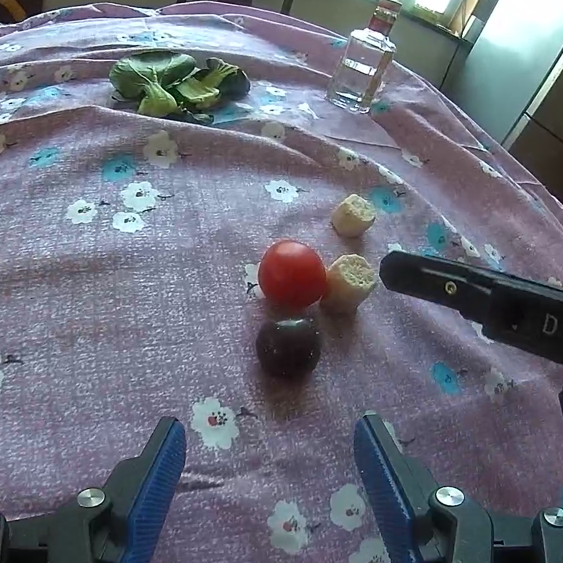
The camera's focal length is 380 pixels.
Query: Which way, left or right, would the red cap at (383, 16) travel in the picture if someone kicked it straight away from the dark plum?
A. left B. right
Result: B
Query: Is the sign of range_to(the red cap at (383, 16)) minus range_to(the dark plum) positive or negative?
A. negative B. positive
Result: B
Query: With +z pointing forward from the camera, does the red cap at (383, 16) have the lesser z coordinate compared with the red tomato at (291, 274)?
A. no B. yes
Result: A
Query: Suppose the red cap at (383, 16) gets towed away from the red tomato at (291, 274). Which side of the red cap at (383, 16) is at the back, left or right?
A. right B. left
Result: B
